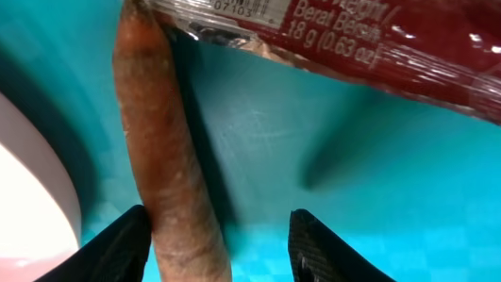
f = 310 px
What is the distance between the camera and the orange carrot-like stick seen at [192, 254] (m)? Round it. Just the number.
0.09

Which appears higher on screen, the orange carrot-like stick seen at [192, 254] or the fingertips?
the fingertips

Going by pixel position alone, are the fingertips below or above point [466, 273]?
above

